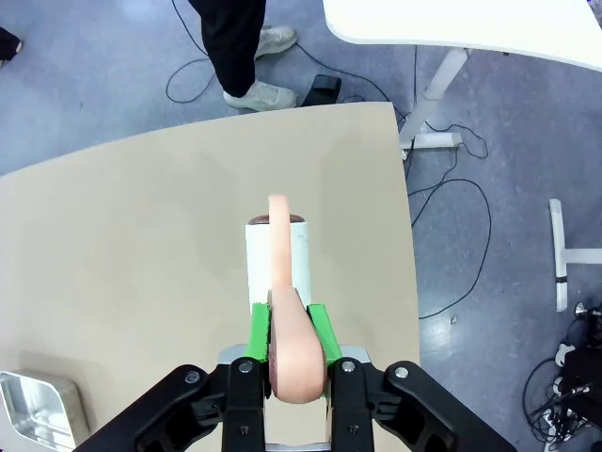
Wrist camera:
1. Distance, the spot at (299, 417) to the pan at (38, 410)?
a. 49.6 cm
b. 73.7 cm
a.
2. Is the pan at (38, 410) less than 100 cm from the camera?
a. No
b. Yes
b.
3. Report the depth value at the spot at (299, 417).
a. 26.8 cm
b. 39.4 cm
b.
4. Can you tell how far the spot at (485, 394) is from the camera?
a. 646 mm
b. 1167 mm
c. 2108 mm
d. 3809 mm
b.
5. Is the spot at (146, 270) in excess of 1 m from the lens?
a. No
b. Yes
a.
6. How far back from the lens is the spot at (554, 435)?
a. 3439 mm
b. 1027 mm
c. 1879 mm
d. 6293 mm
b.
